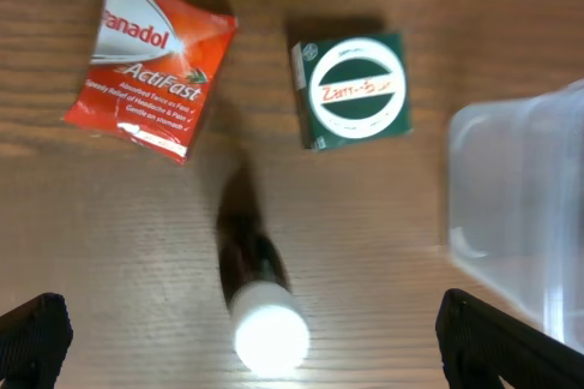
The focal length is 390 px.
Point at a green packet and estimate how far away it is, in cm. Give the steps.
Pixel: (351, 87)
Edge pixels: (299, 97), (406, 82)
Span in the image = sqrt((406 - 299)^2 + (97 - 82)^2) = 108 px
Actual span ≈ 6.5 cm
Depth = focal length * actual span / span in the image = 390 * 6.5 / 108 = 23.5 cm
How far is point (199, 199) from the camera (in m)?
0.255
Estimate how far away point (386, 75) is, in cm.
22.9
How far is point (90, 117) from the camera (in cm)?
20.7
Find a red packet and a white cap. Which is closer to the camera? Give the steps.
Red packet: at (162, 39), depth ≈ 20.5 cm
White cap: at (271, 340), depth ≈ 15.0 cm
Compare the depths: 15.0 < 20.5
Answer: white cap
